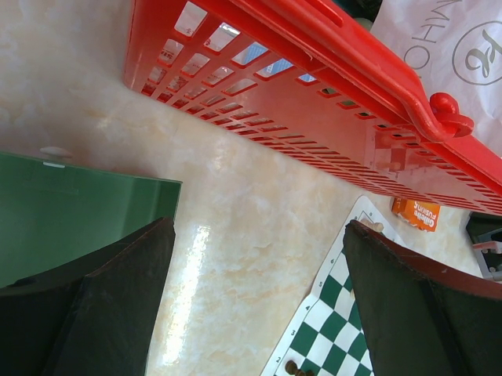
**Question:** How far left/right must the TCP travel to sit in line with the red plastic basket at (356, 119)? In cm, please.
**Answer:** Right 6.0cm.

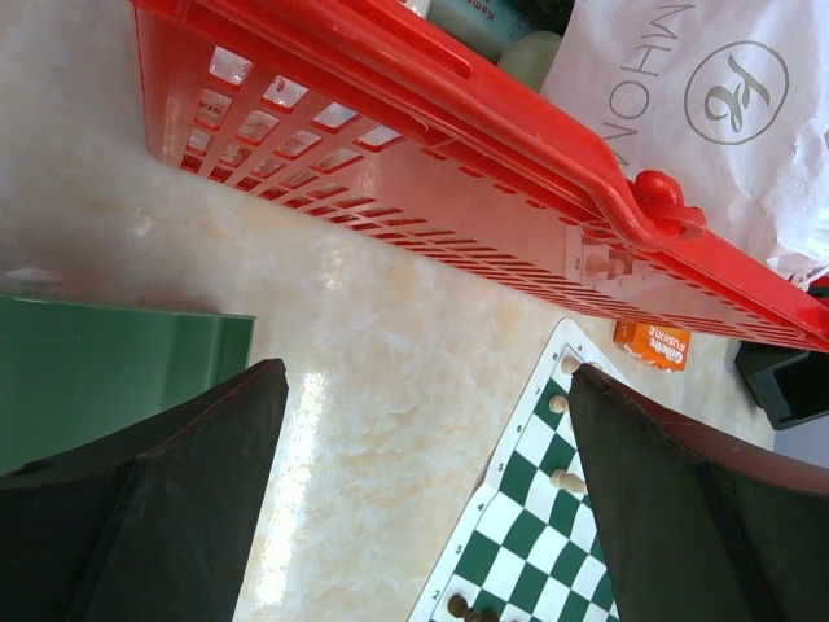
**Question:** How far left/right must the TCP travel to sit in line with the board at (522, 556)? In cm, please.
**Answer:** Right 8.8cm.

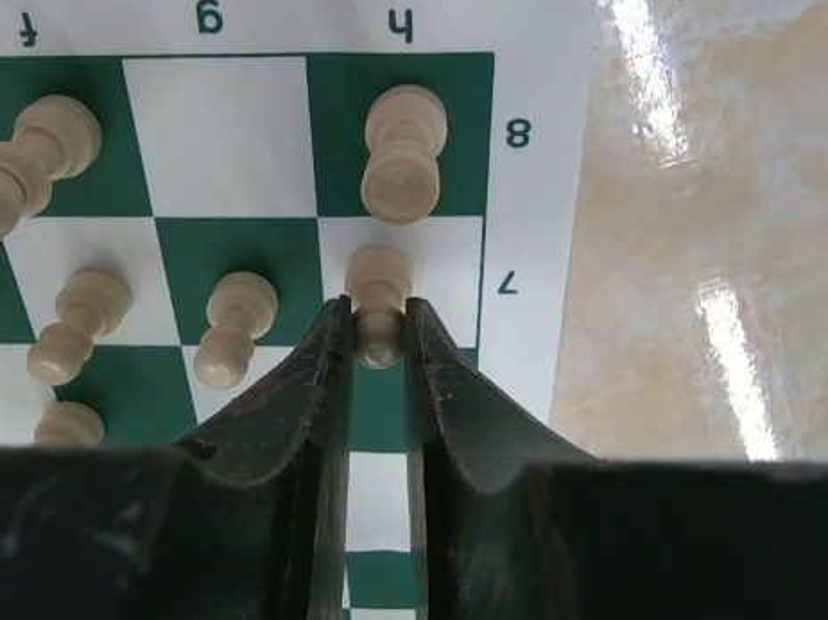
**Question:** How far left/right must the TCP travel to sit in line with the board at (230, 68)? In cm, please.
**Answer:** Left 3.0cm.

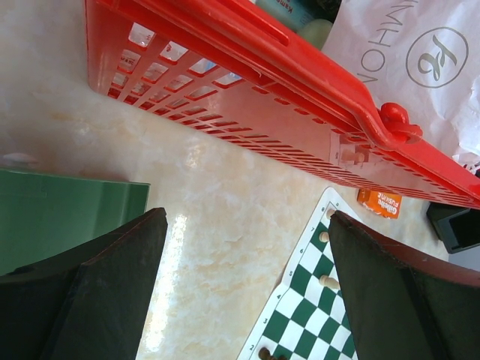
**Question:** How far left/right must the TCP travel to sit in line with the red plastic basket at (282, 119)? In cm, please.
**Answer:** Right 2.4cm.

